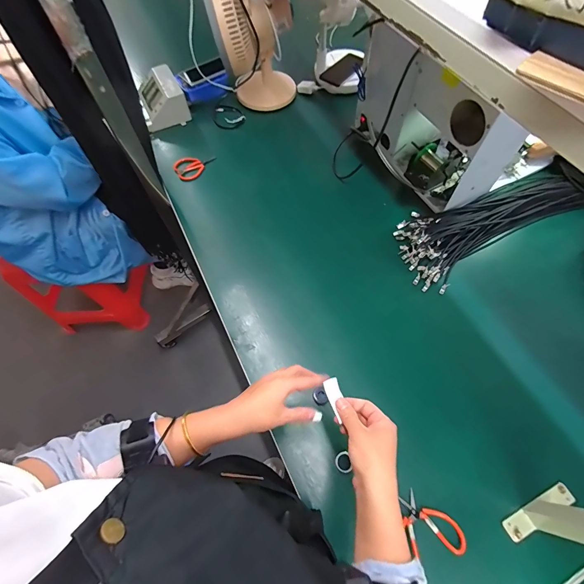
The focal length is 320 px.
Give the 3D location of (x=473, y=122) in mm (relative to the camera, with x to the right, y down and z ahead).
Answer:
(345, -323, 608)

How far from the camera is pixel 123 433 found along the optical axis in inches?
14.24

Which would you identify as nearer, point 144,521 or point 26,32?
point 144,521

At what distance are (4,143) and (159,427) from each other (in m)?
0.820

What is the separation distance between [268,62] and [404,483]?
3.800ft

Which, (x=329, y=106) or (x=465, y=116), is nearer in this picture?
(x=465, y=116)

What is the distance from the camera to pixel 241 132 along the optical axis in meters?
0.954

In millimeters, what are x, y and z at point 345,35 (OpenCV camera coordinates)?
(182, -866, 1079)

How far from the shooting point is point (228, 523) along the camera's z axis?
0.847 feet

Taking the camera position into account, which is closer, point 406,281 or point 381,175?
point 406,281

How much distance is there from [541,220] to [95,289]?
1509mm

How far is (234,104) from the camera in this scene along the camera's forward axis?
100.5 cm

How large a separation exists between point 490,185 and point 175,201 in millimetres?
811

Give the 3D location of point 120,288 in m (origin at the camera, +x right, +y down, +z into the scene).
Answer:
(-0.697, -0.013, 1.297)

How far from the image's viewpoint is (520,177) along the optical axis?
818mm

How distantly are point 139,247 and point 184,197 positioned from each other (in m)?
0.315

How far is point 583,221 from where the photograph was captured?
0.753m

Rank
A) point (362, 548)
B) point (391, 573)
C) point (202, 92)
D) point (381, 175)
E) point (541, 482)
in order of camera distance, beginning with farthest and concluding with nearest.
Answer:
point (202, 92) > point (381, 175) > point (541, 482) > point (362, 548) > point (391, 573)

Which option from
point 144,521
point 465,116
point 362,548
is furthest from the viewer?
point 465,116

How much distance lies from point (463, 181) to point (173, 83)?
2.779ft

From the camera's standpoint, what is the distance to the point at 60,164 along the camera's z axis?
850mm

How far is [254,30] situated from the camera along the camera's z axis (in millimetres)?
824

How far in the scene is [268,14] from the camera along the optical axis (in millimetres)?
800
